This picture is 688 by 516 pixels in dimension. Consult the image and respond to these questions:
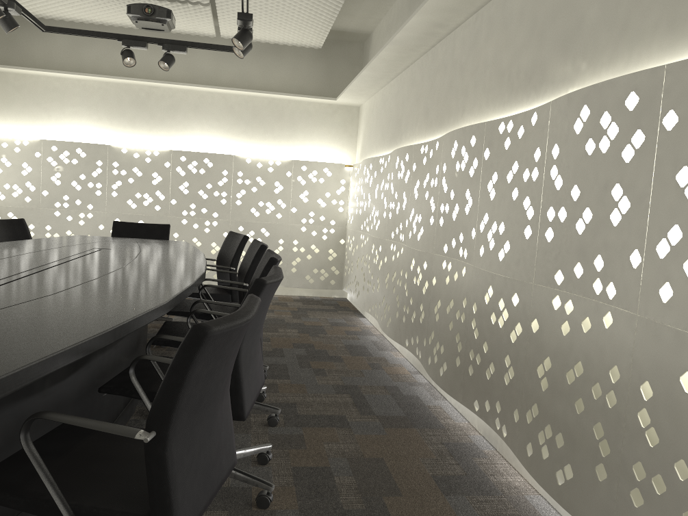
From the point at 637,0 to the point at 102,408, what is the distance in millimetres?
2243

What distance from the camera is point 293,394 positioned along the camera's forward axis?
3138 millimetres

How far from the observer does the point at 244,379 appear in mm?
1889

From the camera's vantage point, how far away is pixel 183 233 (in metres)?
6.05

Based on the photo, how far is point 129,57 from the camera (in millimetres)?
4343

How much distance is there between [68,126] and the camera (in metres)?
5.91

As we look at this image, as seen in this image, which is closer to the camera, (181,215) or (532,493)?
(532,493)

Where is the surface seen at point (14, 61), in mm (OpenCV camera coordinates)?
(-3139, -1866, 5779)

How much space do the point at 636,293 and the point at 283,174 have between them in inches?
190

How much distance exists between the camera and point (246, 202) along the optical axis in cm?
610

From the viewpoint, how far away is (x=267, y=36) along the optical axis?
5.62 metres

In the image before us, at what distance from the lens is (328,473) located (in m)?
2.24

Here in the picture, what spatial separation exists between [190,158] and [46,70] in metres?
1.50

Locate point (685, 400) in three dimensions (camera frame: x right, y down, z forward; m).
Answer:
(0.79, 0.33, 1.41)

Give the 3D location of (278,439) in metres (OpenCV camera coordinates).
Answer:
(-0.27, 0.76, 2.54)

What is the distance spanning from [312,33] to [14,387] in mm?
4912

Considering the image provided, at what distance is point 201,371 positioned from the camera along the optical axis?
1.18m

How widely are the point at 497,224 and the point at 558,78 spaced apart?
0.62 meters

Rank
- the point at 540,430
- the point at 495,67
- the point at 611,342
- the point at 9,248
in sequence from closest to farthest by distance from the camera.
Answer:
1. the point at 611,342
2. the point at 540,430
3. the point at 495,67
4. the point at 9,248

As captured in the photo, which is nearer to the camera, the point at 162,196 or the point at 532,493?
the point at 532,493

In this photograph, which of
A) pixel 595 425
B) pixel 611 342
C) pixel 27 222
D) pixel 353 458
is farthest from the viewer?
pixel 27 222

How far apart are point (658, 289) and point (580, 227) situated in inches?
21.6

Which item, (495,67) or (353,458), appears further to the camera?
(495,67)
